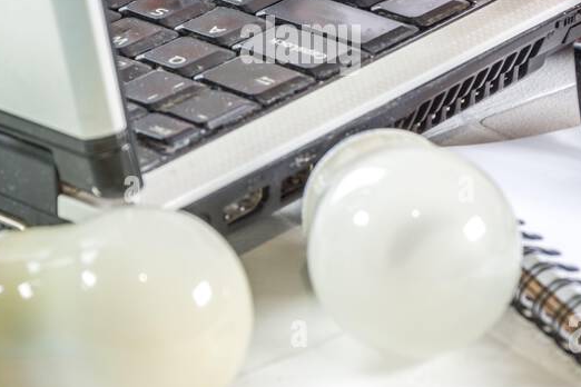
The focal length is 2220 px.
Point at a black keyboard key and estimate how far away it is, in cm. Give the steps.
Position in the image: (342, 22)
Opposite edges: (272, 5), (410, 37)
Size in pixels = √((410 - 272)² + (37 - 5)²) = 142 px
True size ≈ 3.7 cm
Distance = focal length · true size / size in pixels = 2220 · 3.7 / 142 = 57.8 cm
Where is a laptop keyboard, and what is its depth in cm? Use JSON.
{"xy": [250, 28], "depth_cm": 58.1}
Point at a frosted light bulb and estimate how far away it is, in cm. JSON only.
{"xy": [79, 316], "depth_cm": 45.8}
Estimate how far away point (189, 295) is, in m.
0.460
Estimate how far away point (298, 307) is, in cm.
51.8
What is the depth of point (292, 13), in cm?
58.9
